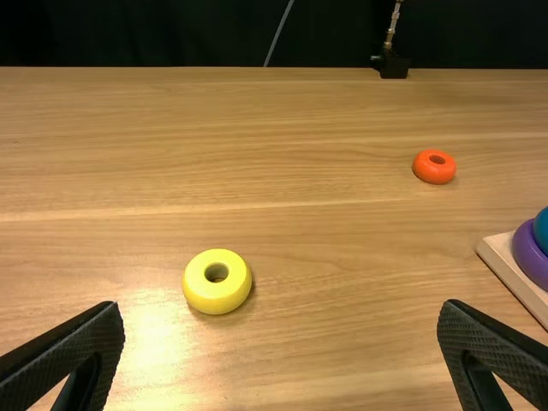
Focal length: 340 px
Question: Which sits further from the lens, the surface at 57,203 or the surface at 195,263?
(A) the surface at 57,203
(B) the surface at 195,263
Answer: A

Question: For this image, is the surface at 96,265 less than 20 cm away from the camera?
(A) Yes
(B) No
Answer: B

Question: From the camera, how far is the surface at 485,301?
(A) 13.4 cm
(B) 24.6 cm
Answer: B

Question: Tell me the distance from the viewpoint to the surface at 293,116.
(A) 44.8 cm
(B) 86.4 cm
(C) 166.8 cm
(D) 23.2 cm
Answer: A

